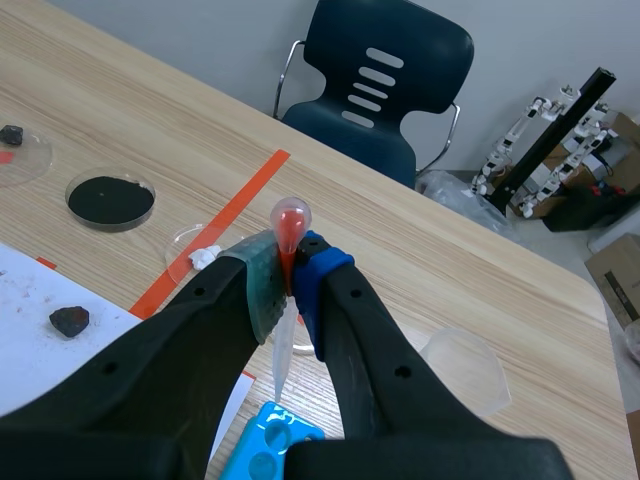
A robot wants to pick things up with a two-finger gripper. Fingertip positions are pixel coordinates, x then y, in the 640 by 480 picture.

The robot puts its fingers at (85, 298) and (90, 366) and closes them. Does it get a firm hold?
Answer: No

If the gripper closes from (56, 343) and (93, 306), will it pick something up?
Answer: Yes

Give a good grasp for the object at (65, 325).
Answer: [[69, 303], [72, 347]]

